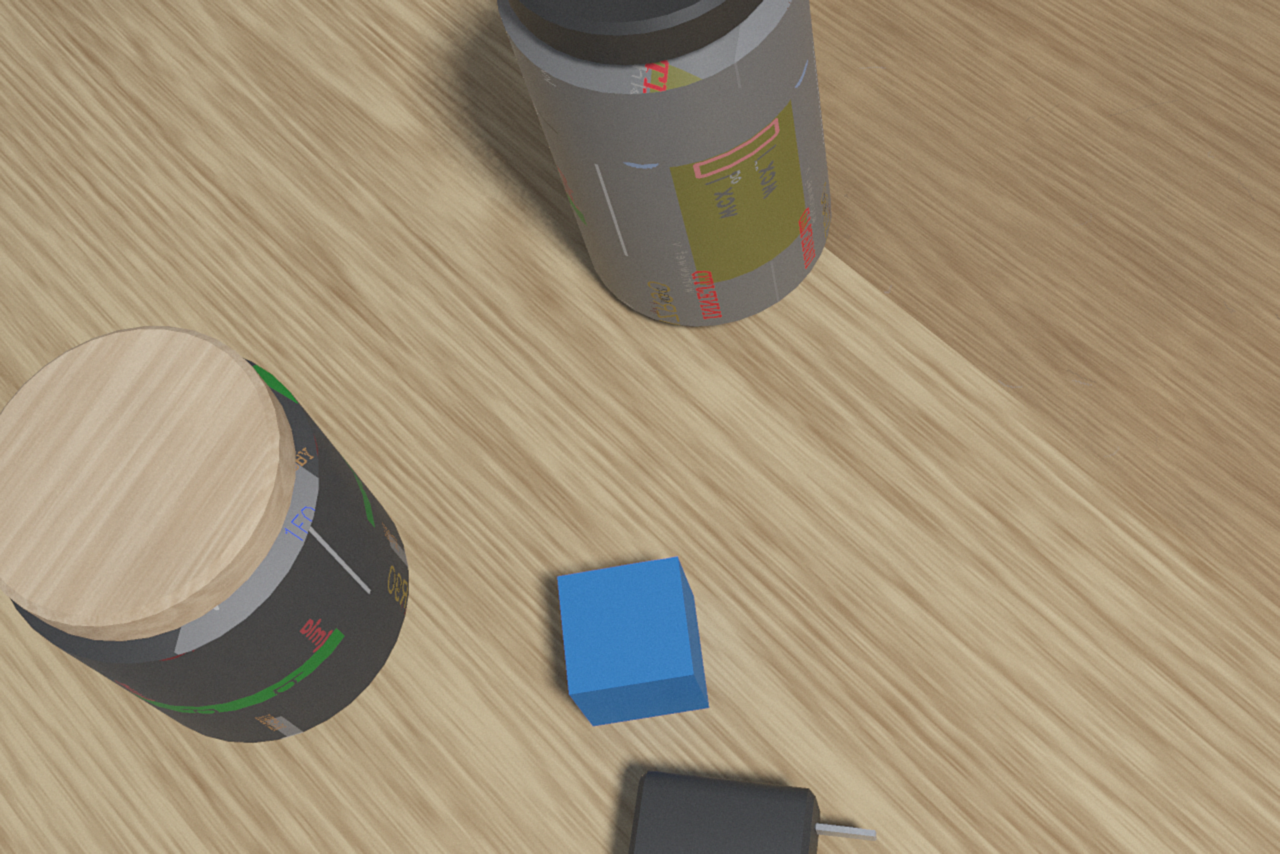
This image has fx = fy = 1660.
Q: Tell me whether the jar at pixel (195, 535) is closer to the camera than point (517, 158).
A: Yes.
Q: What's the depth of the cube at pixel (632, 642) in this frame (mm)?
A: 427 mm.
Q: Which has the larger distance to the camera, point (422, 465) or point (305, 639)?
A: Point (422, 465).
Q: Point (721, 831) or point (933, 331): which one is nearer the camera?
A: Point (721, 831).
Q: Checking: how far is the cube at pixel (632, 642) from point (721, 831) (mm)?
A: 53 mm.
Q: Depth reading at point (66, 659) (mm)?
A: 487 mm.
